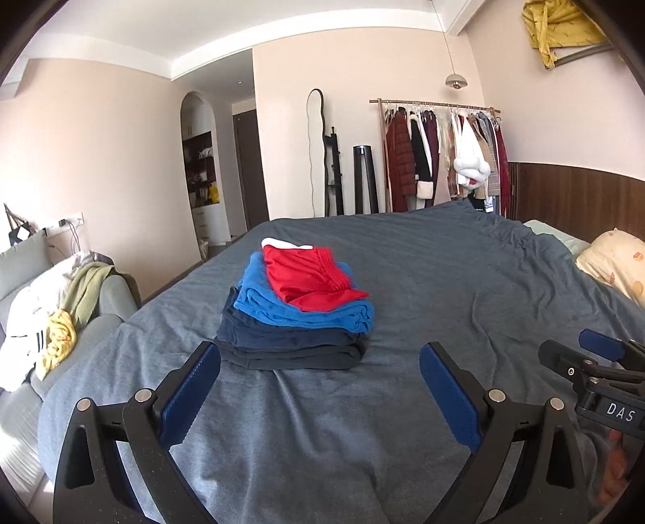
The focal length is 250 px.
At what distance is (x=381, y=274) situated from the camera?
731mm

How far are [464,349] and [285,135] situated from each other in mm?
2055

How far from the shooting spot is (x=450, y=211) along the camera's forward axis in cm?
140.8

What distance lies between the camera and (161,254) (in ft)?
6.821

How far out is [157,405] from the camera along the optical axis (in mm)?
60

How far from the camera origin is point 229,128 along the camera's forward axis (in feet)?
10.182

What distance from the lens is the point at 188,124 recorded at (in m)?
2.886

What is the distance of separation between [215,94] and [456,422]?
3.910m

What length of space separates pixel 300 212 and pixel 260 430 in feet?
6.447

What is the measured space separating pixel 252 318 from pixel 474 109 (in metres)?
2.012

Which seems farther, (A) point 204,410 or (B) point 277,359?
(B) point 277,359

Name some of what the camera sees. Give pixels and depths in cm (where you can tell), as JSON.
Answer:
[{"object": "grey-blue bed cover", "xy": [444, 274], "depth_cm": 68.8}, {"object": "grey sofa", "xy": [24, 266]}, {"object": "clothes rack", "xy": [444, 157], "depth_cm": 139.1}]

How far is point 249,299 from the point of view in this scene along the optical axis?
382 millimetres

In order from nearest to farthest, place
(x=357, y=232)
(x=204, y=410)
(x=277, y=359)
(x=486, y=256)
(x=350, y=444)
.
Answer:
(x=350, y=444)
(x=204, y=410)
(x=277, y=359)
(x=486, y=256)
(x=357, y=232)

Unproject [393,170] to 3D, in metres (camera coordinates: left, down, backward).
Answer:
(-0.511, -0.718, -1.561)

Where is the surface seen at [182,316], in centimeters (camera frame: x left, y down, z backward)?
(37.4, 11.5, -59.6)

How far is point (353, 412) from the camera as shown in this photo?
304 millimetres

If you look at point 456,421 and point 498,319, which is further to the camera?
point 498,319
